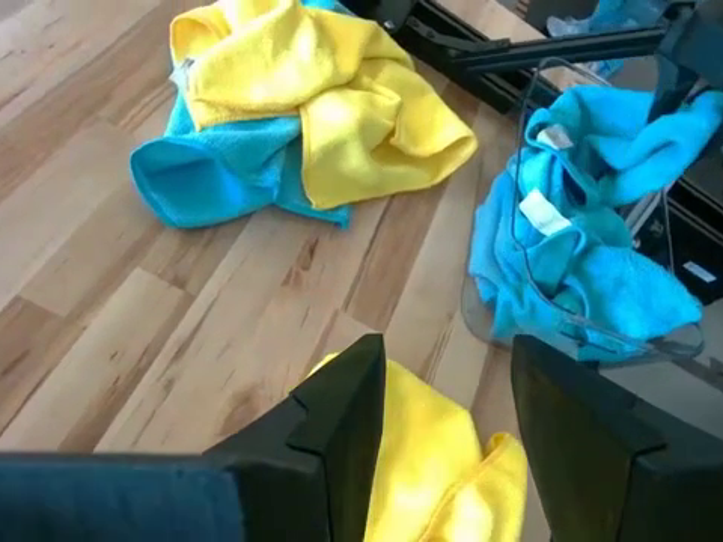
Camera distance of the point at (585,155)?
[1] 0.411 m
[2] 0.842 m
[1]
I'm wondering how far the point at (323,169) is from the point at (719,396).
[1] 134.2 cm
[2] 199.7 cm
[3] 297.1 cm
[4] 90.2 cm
[2]
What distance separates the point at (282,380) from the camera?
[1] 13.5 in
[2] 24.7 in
[1]
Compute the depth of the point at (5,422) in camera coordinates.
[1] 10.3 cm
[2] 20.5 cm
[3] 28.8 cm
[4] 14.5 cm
[3]
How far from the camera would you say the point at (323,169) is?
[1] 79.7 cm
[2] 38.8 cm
[2]
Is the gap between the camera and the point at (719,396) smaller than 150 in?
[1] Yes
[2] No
[1]
